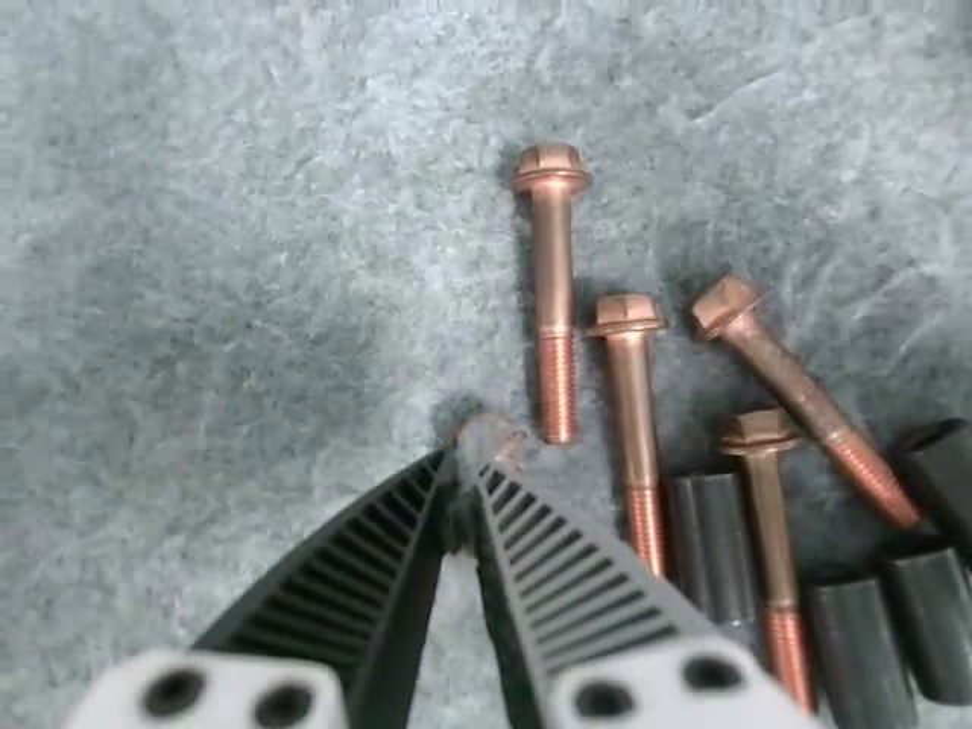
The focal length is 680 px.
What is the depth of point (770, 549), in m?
0.16
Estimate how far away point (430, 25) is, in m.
0.19
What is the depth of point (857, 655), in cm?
15.2
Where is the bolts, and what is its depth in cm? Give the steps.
Position in the image: (552, 272)
Edge pixels: (538, 399), (552, 144)
Apparent size = sqrt((552 - 538)^2 + (399 - 144)^2) = 255 px
Physical size: about 6.4 cm
Depth = focal length * physical size / apparent size = 680 * 6.4 / 255 = 17.1 cm
